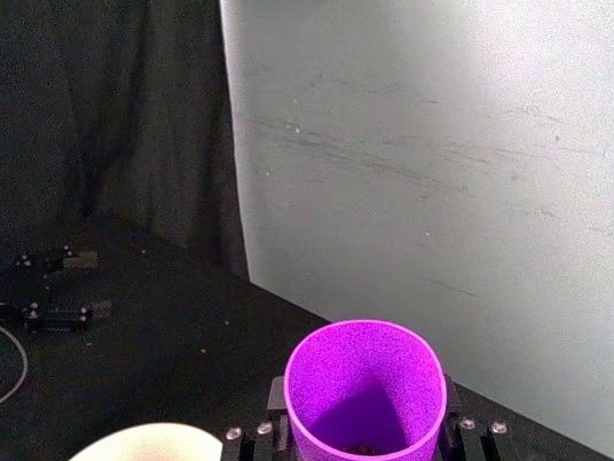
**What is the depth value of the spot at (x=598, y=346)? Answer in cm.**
The spot at (x=598, y=346) lies at roughly 68.7 centimetres from the camera.

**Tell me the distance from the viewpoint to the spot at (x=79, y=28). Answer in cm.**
The distance from the camera to the spot at (x=79, y=28) is 83.3 centimetres.

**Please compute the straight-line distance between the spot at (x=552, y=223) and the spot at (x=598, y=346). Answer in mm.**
The estimated distance from the spot at (x=598, y=346) to the spot at (x=552, y=223) is 212 millimetres.

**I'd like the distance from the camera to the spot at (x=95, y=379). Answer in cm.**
The distance between the lens and the spot at (x=95, y=379) is 52.0 centimetres.

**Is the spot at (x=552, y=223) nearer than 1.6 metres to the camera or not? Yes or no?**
yes

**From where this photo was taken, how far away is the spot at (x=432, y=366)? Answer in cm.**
From where the picture was taken, the spot at (x=432, y=366) is about 14.7 centimetres away.

